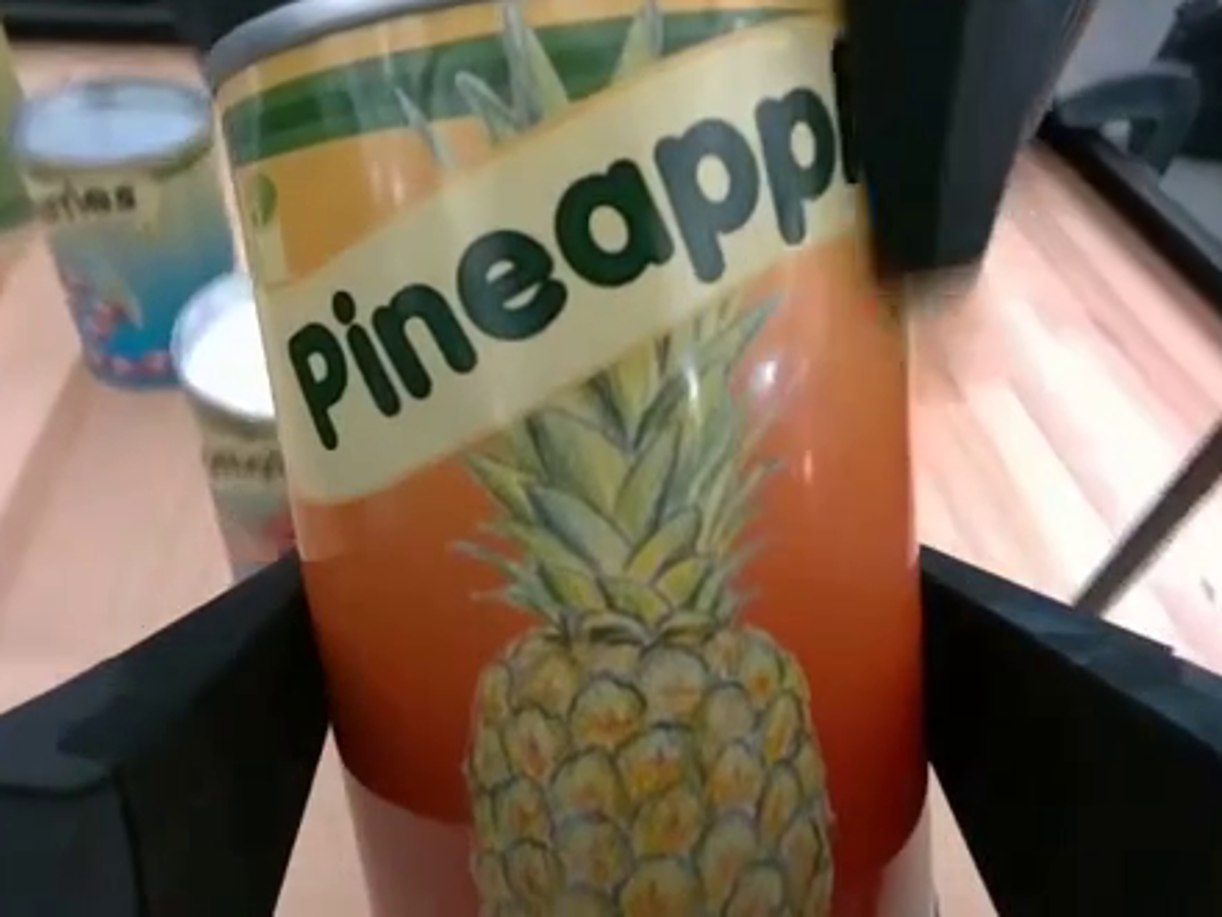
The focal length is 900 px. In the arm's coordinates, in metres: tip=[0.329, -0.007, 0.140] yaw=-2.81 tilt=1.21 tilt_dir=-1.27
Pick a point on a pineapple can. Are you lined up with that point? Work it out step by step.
Pineapple can: at (598, 418)
Spot straight below the gripper: (626, 577)
Offset right in the picture ≈ -0.009 m
Offset up in the picture ≈ -0.016 m, ignoring height (the point only appears above the landing spot because of the viewpoint)
Picture right, in the arm's axes = (cos(yaw), sin(yaw)) = (cos(-2.81), sin(-2.81)) = (-0.946, -0.326)
Picture up, in the arm's axes = (-sin(yaw), cos(yaw)) = (0.326, -0.946)
Move = offset right × picture right + offset up × picture up = -0.009 × (-0.946, -0.326) + (-0.016) × (0.326, -0.946) = (0.003, 0.018) m
Target = tip + move = (0.329, -0.007) + (0.003, 0.018) = (0.332, 0.011) m
Length of the move = √(0.003² + 0.018²) = 0.018 m
Lined up (within 0.02 m)? 0.018 < 0.02, so yes
